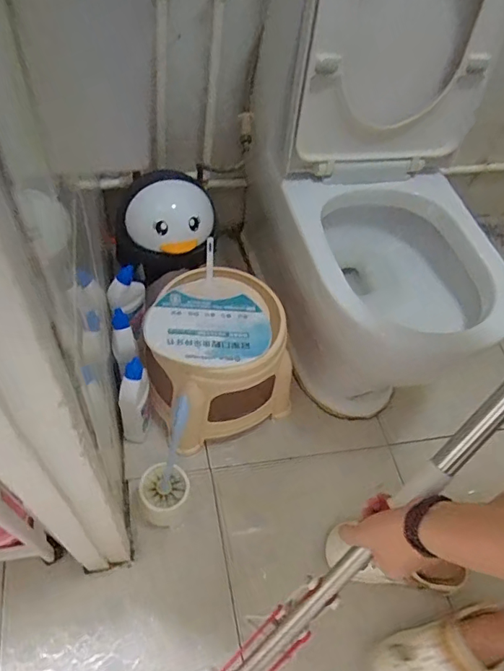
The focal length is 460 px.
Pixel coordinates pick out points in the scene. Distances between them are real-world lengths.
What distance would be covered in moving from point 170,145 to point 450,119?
61.0 centimetres

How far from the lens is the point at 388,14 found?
2.589 ft

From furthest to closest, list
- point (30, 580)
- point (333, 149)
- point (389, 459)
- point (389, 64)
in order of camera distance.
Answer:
point (389, 459) > point (333, 149) > point (389, 64) > point (30, 580)

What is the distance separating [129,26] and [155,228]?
0.35m

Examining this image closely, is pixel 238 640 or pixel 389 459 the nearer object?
pixel 238 640

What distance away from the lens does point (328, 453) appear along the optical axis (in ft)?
3.40

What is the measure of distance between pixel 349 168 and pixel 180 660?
0.96m

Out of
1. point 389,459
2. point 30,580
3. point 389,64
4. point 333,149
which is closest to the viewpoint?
point 30,580

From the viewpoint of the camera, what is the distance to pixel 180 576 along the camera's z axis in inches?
33.26

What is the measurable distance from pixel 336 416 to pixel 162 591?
20.84 inches

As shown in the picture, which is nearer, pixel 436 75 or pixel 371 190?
pixel 436 75

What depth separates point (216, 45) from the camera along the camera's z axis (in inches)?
39.08

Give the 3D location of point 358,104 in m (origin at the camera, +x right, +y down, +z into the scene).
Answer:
(0.186, -0.411, 0.880)

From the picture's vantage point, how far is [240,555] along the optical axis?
2.932ft

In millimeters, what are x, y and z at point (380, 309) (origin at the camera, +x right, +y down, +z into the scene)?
(280, -53, 1062)

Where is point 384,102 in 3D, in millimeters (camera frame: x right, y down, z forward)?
(234, -416, 892)

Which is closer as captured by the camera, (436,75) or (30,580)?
(30,580)

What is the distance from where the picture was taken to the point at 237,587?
0.86m

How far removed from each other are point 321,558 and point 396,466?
271 mm

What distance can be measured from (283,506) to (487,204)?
45.99 inches

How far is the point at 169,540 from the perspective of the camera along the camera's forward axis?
873 millimetres

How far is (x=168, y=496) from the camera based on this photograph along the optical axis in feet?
2.73

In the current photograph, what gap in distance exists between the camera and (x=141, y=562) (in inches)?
32.95
